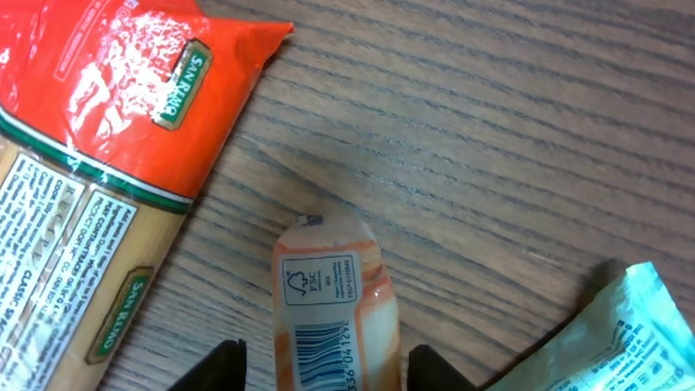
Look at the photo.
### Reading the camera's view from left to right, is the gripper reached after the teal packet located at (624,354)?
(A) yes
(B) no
B

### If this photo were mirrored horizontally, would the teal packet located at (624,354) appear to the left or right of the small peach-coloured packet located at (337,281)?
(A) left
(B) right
A

